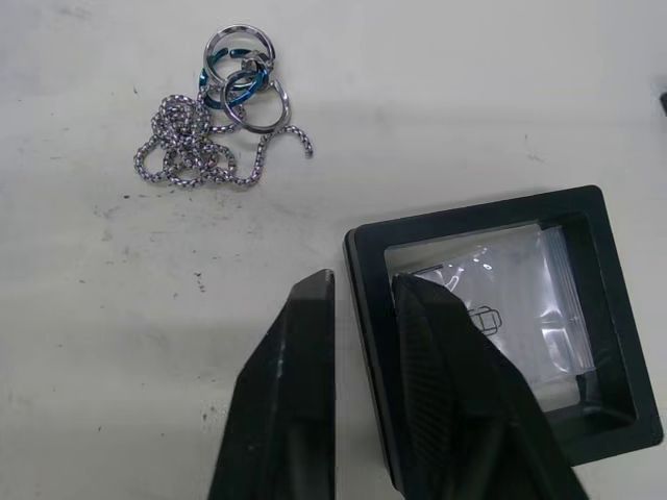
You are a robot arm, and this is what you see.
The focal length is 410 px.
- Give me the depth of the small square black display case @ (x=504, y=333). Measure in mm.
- around 113 millimeters
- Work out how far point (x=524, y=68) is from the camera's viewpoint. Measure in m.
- around 0.124 meters
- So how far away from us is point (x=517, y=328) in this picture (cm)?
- around 11.3 centimeters
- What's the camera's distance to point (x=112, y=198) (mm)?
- around 110 millimeters
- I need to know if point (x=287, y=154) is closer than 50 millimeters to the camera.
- no
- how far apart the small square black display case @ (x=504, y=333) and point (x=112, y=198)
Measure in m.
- around 0.114 meters
